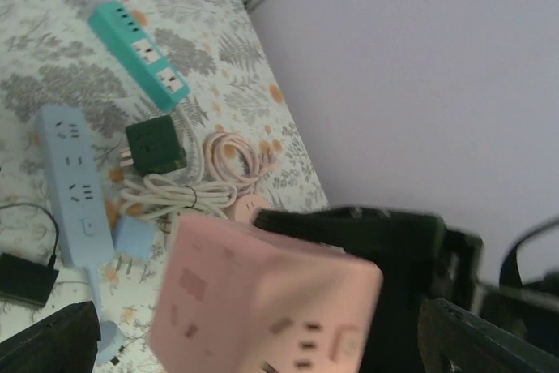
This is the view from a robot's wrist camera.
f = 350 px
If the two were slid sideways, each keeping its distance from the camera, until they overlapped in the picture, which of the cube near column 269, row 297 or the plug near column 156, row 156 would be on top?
the cube
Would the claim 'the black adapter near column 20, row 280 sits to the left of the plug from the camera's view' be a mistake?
no
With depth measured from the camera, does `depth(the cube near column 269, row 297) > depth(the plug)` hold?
no
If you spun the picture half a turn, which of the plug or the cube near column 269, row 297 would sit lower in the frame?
the plug
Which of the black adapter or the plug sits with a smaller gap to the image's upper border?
the plug
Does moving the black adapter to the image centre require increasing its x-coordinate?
yes
